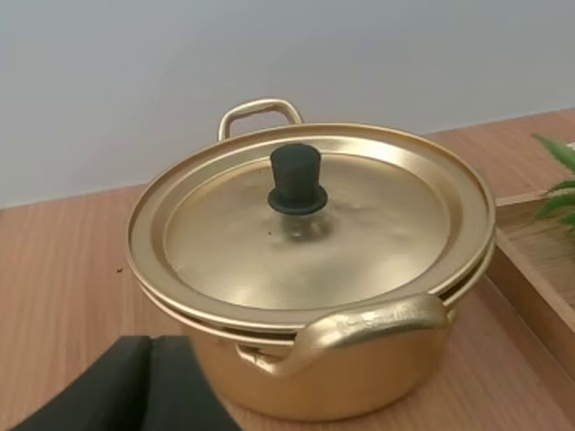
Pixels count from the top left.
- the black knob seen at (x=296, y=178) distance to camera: 10.8 in
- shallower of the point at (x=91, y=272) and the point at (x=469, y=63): the point at (x=91, y=272)
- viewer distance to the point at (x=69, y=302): 14.4 in
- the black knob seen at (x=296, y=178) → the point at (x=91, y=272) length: 7.2 in
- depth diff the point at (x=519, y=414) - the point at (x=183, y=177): -2.1 in
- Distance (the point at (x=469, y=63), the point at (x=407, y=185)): 9.3 in
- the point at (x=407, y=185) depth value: 12.1 in
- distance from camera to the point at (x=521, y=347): 12.2 in
